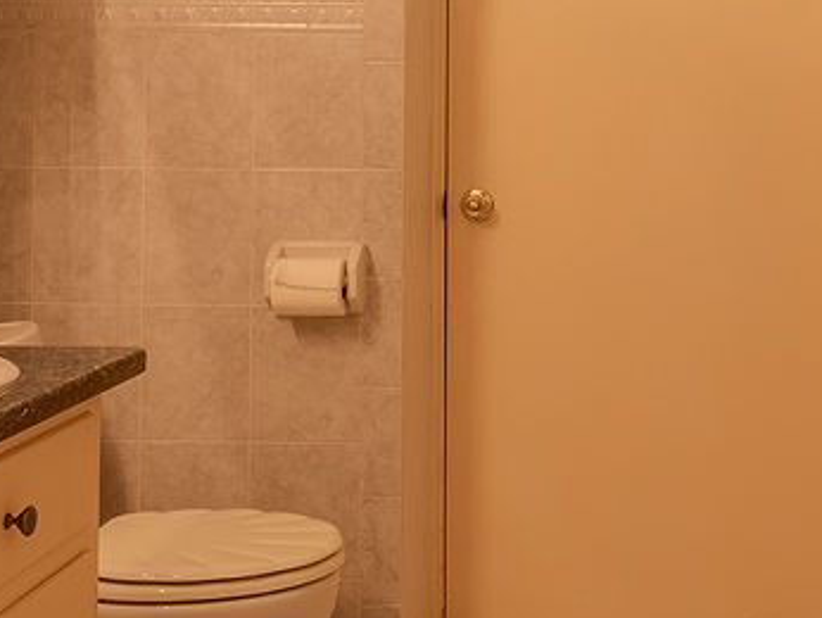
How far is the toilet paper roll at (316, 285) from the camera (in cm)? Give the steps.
Endpoints: (265, 288), (356, 288)
Physical size ≈ 16.2 cm
Size in the image = 356 − 265 = 91 px
Focal length ≈ 1350 px
Depth = focal length × physical size / size in the image = 1350 × 16.2 / 91 = 240.3 cm
